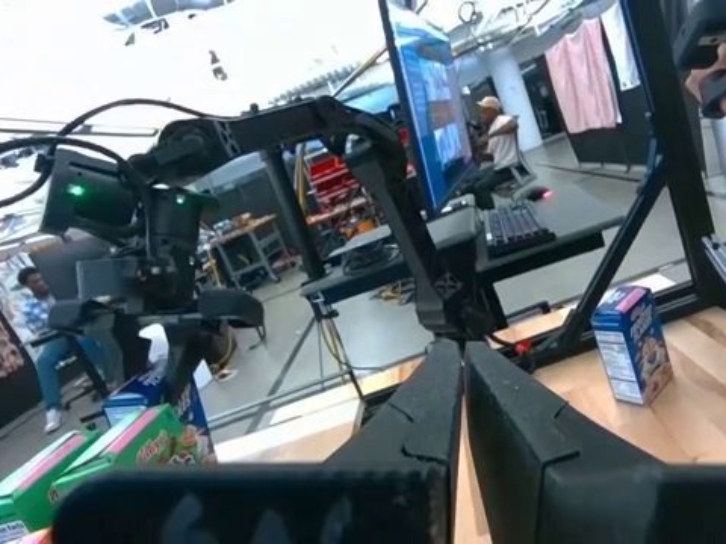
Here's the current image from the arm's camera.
Q1. Longest side of the blue cereal box at (626,324) — how long in cm? Reply in plain English.
A1. 14.0 centimeters, roughly.

Q2. The blue cereal box at (626,324) or the green box at (11,513): which one is farther away from the camera? Reply in plain English.
A2. The blue cereal box, I'd say.

Q3. I'm curious how wide the blue cereal box at (626,324) is. I need it in cm. Reply in plain English.
A3. 7.9 centimeters

